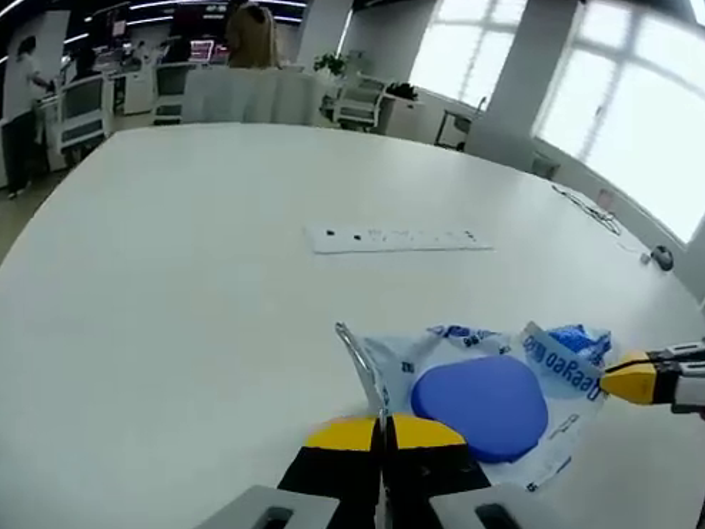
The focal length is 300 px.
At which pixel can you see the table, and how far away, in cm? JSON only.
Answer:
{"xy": [177, 315], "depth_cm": 21.8}

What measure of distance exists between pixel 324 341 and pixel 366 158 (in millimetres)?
515

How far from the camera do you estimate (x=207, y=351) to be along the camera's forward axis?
0.201 metres

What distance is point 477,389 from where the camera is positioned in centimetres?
14.9

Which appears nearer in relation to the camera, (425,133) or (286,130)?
(286,130)

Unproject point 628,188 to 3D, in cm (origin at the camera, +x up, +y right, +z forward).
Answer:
(64.0, 207.8, 151.5)

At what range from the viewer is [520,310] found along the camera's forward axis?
0.326m

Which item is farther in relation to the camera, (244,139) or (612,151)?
(612,151)

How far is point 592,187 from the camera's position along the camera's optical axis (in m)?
1.787

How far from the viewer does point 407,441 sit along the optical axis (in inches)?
3.34

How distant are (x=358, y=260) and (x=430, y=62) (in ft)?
14.160

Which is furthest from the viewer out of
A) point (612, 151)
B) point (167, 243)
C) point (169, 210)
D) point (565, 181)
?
point (565, 181)

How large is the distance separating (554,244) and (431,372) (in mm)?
571

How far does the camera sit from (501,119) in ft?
8.237

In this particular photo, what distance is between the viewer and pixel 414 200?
511mm

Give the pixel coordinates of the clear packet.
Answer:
[565, 364]

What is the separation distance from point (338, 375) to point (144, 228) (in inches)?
11.18

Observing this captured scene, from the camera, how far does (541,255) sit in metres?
0.474

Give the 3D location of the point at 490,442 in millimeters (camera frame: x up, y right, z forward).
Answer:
(-90, 68, 121)
